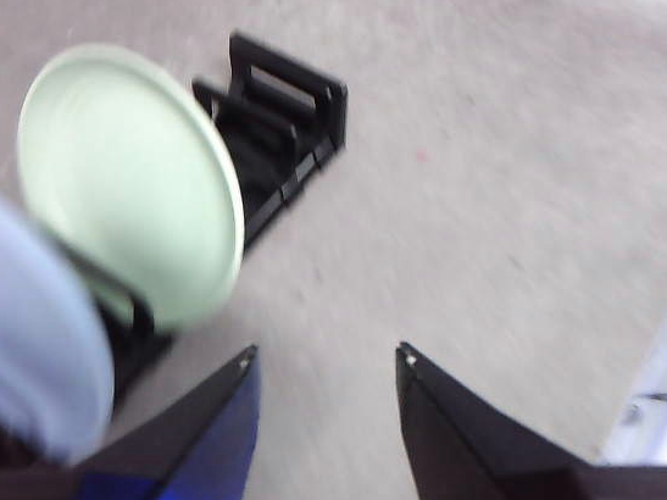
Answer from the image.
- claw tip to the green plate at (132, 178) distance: 12 inches
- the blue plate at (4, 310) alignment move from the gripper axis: left: 8 inches, down: 4 inches
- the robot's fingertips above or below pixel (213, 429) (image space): above
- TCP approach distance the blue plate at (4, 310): 8 inches
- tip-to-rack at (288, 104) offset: left: 1 inch; up: 1 inch; forward: 15 inches
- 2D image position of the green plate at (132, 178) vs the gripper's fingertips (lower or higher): higher
